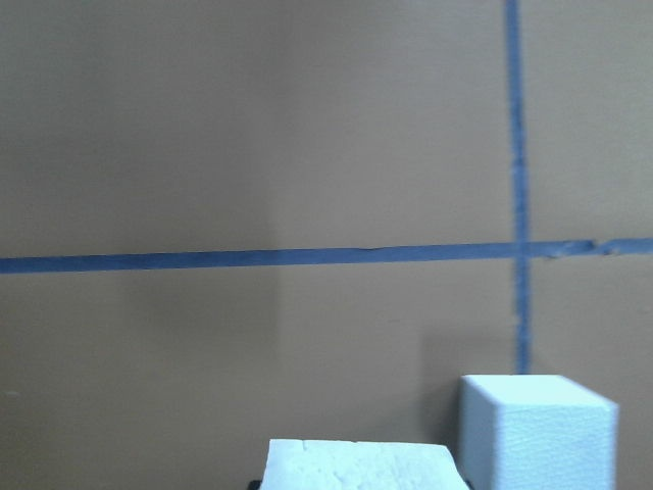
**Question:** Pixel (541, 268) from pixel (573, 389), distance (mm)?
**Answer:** 75mm

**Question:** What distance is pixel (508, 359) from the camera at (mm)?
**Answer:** 304mm

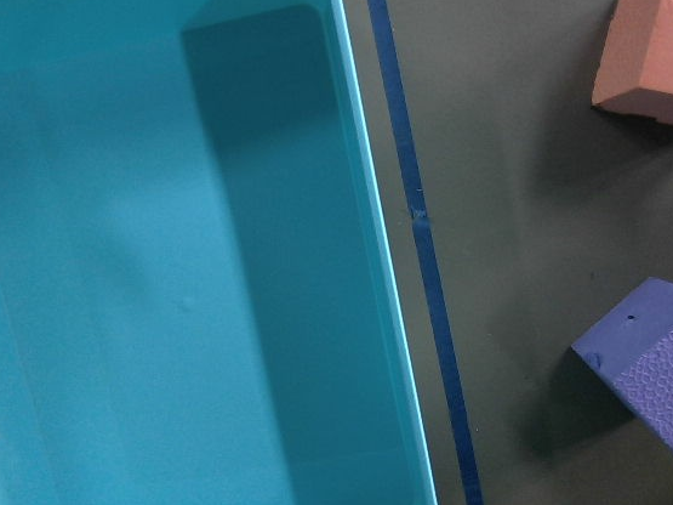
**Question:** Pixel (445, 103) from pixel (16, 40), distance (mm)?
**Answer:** 225mm

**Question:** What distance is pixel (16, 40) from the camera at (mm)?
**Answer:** 287mm

